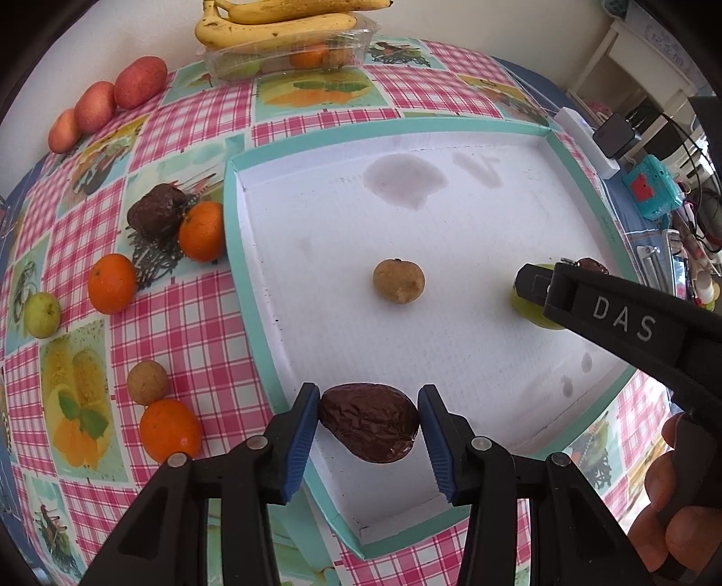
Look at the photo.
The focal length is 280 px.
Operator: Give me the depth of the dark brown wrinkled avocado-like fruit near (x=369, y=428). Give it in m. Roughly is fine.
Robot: 0.10
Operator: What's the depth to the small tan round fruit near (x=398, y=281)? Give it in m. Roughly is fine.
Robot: 0.14
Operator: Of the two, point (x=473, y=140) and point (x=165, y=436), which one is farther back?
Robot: point (x=473, y=140)
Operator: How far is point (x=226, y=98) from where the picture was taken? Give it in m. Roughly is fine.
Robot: 0.18
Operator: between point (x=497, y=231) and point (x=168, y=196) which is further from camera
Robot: point (x=497, y=231)
